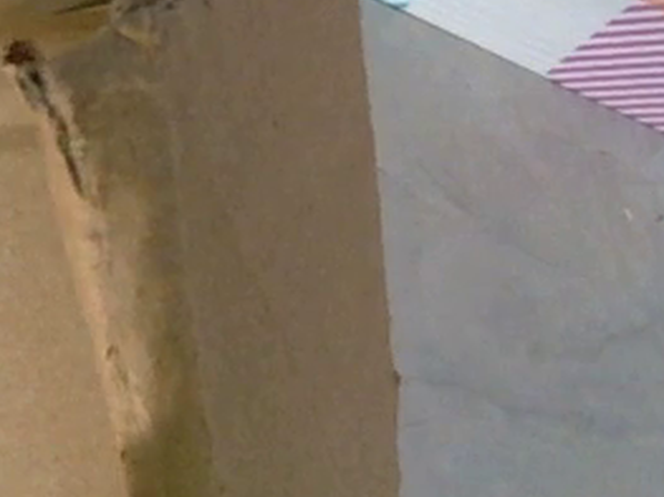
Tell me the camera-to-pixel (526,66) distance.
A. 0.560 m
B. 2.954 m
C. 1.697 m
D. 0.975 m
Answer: A.
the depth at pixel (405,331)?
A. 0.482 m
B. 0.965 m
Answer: A.
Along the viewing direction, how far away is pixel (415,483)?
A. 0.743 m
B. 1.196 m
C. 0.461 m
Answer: C.
